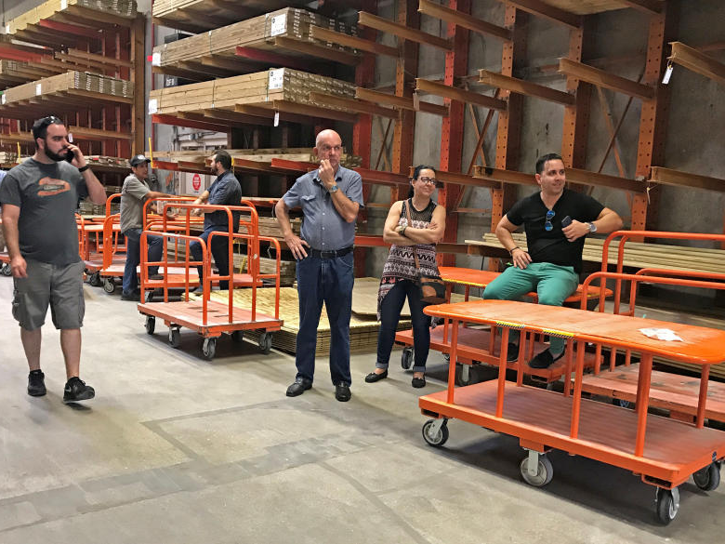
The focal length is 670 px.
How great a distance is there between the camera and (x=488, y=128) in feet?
29.4

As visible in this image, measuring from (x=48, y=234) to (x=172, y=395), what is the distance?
60.0 inches

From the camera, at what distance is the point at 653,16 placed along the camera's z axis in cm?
691

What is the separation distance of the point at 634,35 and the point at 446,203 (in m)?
3.00

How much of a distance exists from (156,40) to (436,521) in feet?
45.5

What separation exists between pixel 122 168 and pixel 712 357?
13663 millimetres

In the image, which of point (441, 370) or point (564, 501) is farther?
point (441, 370)

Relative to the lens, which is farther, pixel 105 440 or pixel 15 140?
pixel 15 140

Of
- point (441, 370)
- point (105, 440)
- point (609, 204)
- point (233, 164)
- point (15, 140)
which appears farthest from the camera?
point (15, 140)

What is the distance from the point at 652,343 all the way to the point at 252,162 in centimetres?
780

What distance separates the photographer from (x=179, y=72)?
1193 centimetres

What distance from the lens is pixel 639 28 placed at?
739 cm

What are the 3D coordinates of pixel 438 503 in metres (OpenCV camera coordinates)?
(0.39, 1.19, 3.46)

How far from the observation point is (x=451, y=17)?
735 centimetres

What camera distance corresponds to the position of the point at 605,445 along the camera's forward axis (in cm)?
359

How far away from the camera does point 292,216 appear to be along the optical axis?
10.6 m

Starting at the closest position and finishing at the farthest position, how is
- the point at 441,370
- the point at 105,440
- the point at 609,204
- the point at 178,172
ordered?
1. the point at 105,440
2. the point at 441,370
3. the point at 609,204
4. the point at 178,172

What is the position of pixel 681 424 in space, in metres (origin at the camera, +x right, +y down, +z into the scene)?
(1.90, 0.91, 4.08)

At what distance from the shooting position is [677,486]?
3488 millimetres

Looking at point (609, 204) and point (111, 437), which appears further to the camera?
point (609, 204)

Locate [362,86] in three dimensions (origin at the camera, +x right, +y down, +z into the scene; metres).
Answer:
(-0.01, -2.90, 10.42)

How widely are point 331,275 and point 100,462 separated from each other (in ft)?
6.88

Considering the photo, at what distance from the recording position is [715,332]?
383cm
